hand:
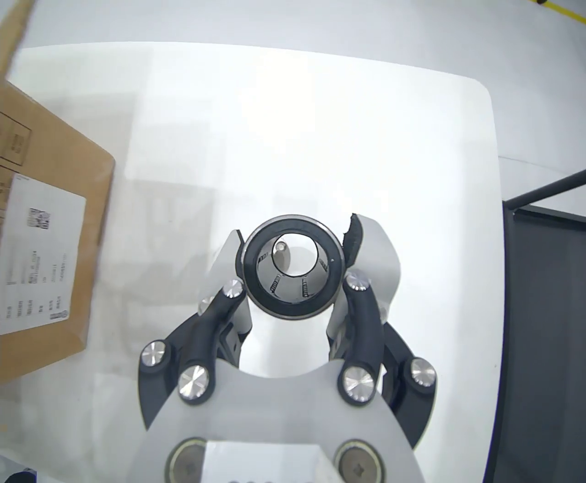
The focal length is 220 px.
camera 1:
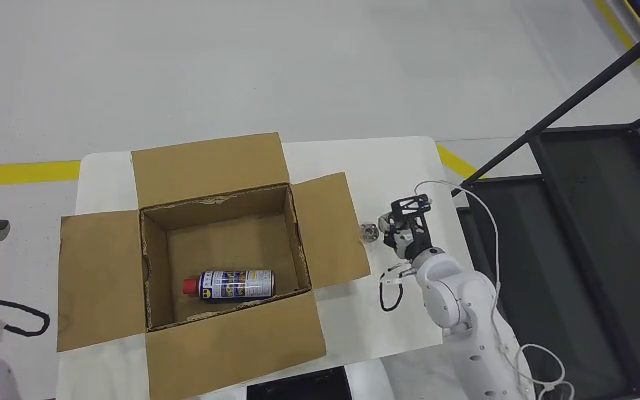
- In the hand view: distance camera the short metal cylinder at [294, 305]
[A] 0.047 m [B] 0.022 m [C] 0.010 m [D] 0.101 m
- D
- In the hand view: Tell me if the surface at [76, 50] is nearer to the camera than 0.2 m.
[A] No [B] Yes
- A
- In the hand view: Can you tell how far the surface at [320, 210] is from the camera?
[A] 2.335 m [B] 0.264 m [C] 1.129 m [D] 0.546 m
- B
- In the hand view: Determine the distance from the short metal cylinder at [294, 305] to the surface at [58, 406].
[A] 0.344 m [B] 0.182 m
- A
